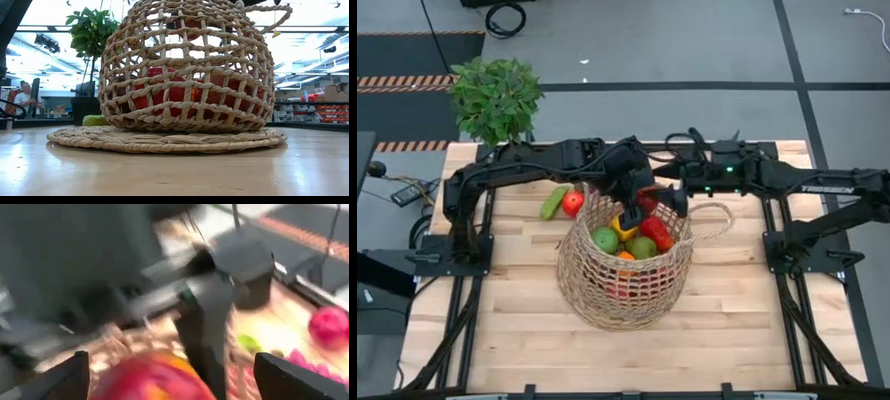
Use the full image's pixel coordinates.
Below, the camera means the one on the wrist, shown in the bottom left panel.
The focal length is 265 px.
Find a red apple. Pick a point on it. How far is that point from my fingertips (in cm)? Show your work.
Where the fingertips would meet: pixel (176, 361), depth: about 10.9 cm
Red apple: pixel (331, 327), depth: about 41.1 cm
Ahead = object depth - fingertip depth = 41.1 - 10.9 = 30.2 cm
Right of the fingertips: about 27.3 cm
Down from the fingertips: about -0.2 cm
Distance = sqrt(ahead^2 + right^2 + down^2) = sqrt(30.2^2 + 27.3^2 + (-0.2)^2) = 40.7 cm
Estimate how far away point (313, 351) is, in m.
0.44
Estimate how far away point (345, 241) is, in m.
1.99
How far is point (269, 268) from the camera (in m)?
0.50
